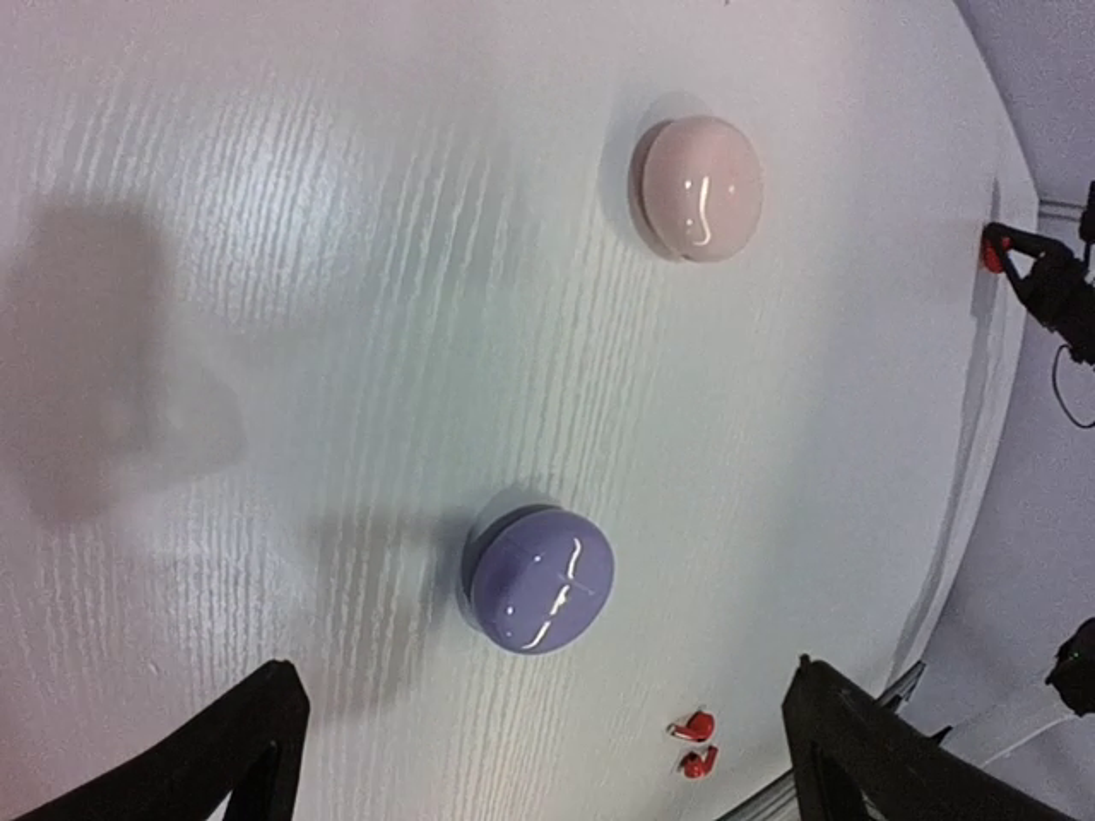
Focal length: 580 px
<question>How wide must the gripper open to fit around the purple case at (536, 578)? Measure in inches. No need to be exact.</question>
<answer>roughly 2 inches</answer>
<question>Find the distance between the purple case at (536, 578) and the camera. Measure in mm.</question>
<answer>Depth: 169 millimetres.</answer>
